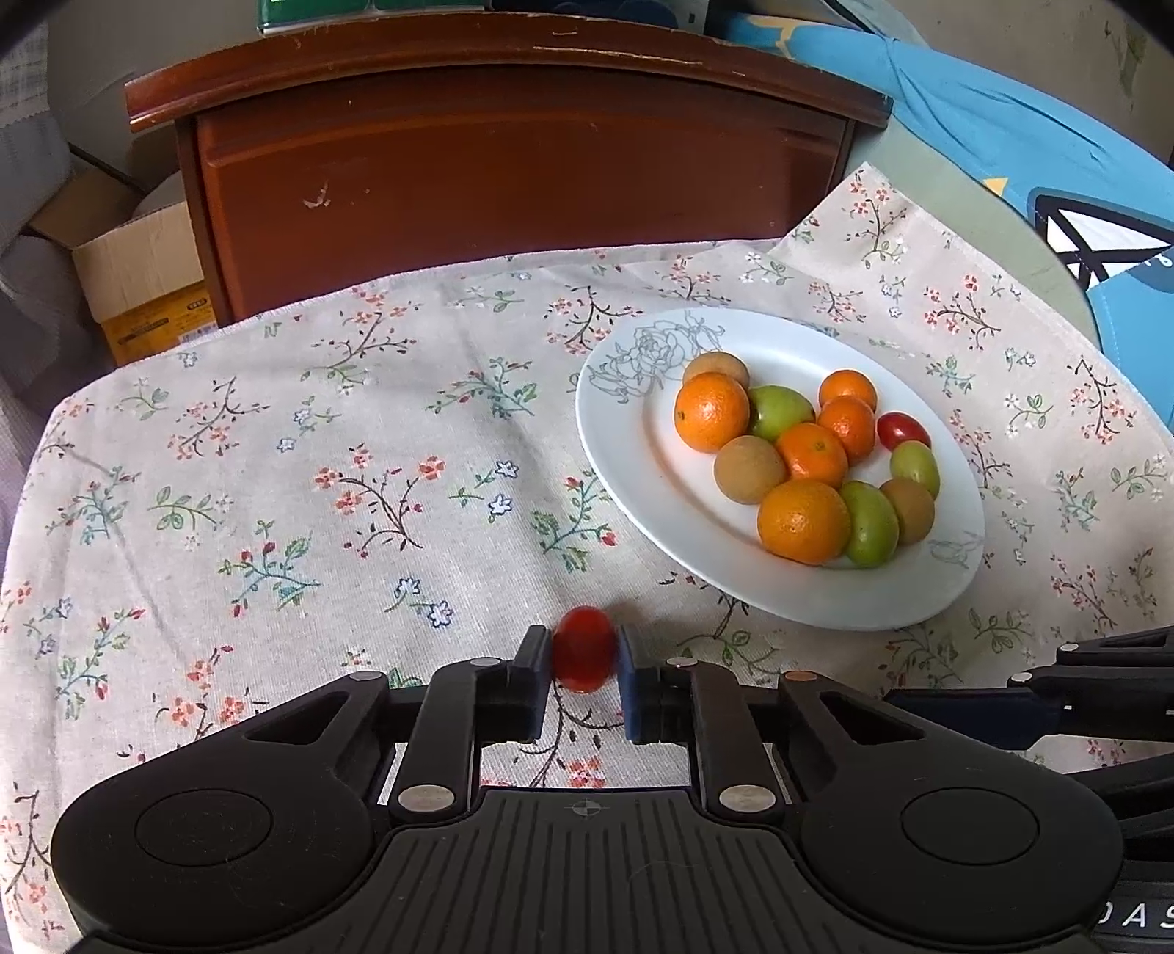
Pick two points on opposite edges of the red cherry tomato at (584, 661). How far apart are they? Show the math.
Real size ≈ 2.5 cm
Edge pixels: (584, 607), (584, 693)
Apparent size = 693 - 607 = 86 px
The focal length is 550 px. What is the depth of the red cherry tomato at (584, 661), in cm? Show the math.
Depth = focal length · real size / apparent size = 550 · 2.5 / 86 = 16.0 cm
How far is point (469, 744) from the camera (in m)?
0.07
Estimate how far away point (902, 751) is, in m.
0.06
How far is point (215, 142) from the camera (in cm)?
18.0
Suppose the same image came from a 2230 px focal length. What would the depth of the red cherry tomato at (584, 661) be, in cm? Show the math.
Depth = focal length · real size / apparent size = 2230 · 2.5 / 86 = 64.8 cm
